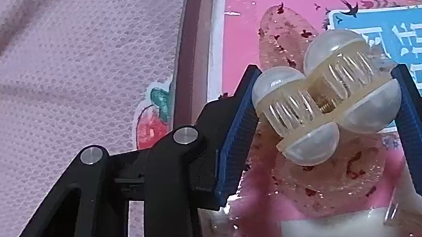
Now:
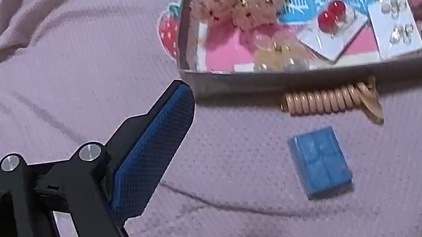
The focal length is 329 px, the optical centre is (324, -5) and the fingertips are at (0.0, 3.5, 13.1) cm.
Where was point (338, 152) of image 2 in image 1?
out of view
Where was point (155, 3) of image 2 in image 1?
[125, 84]
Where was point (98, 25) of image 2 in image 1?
[40, 118]
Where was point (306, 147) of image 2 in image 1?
out of view
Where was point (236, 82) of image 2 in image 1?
out of view
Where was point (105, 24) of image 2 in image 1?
[50, 119]
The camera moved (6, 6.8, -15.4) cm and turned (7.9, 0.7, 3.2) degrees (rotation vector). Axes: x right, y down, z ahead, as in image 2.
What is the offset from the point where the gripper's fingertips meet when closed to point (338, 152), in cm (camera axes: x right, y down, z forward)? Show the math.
Same point in image 1: out of view, so can't triangulate
Depth by eye ≈ 19.9 cm
Right of the camera ≈ 1.0 cm
Down from the camera ≈ 10.4 cm
Offset = (right, down, depth) − fingertips = (1.0, 10.4, 19.9) − (0.0, 3.5, 13.1) = (1.0, 6.9, 6.8) cm
Would the fingertips close on that exact spot? no
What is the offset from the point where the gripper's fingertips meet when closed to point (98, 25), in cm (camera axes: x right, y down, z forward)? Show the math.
Same point in image 1: (40, 118)
Lens distortion: too large to triangulate
Depth by eye ≈ 26.8 cm
Right of the camera ≈ -22.3 cm
Down from the camera ≈ 3.0 cm
Offset = (right, down, depth) − fingertips = (-22.3, 3.0, 26.8) − (0.0, 3.5, 13.1) = (-22.3, -0.5, 13.7) cm
Would the fingertips close on that exact spot? no
